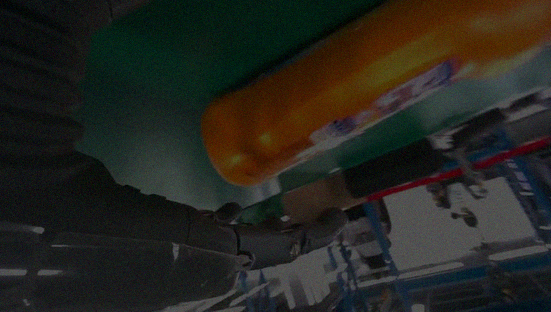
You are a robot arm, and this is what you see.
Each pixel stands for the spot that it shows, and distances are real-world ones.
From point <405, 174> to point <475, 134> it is twenty centimetres.
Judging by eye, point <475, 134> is seventy-one centimetres from the camera.
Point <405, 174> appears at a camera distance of seventy-four centimetres.
